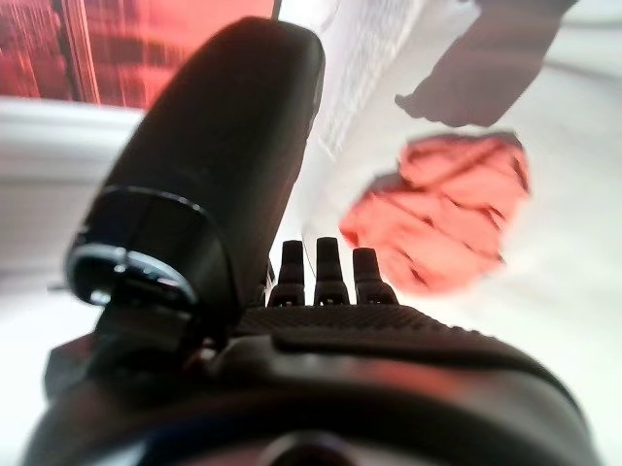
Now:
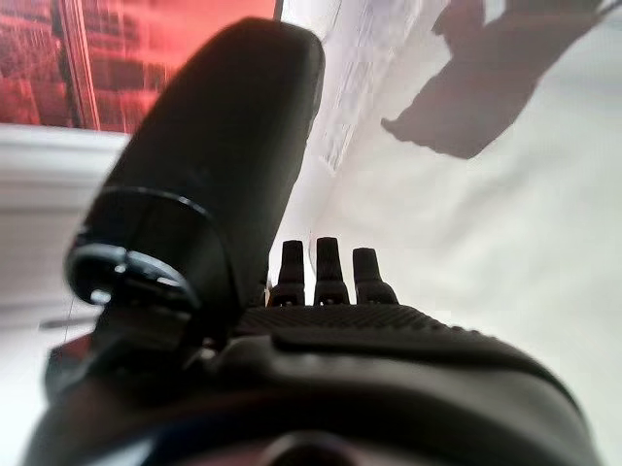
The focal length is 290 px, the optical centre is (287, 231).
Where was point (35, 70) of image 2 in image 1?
[34, 46]
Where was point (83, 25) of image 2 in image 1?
[82, 3]
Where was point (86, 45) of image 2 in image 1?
[86, 22]
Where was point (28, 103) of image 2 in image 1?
[28, 77]
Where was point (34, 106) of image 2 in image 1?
[34, 80]
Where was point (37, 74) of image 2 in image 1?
[36, 49]
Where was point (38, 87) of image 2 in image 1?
[37, 62]
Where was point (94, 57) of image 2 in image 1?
[94, 33]
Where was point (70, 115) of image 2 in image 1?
[70, 89]
